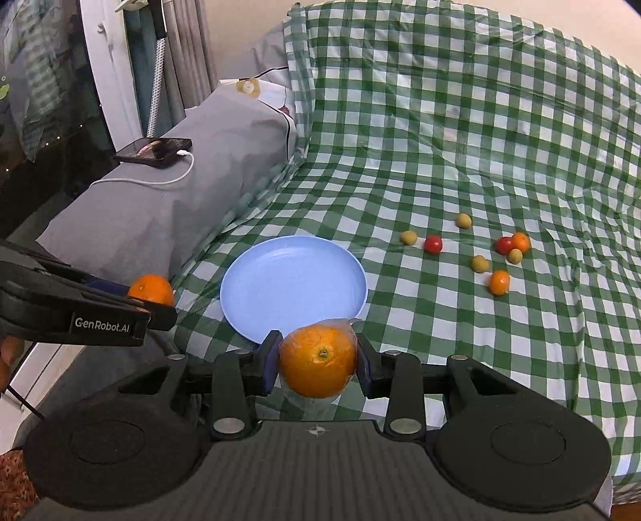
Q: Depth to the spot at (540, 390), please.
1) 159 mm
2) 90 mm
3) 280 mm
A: 3
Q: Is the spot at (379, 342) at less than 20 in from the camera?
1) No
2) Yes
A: 2
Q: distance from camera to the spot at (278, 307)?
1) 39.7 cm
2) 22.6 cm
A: 1
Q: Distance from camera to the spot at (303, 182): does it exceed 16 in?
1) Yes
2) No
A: 1
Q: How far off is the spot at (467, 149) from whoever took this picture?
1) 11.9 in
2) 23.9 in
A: 2
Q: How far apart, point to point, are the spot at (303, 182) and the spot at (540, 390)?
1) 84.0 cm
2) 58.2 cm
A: 2
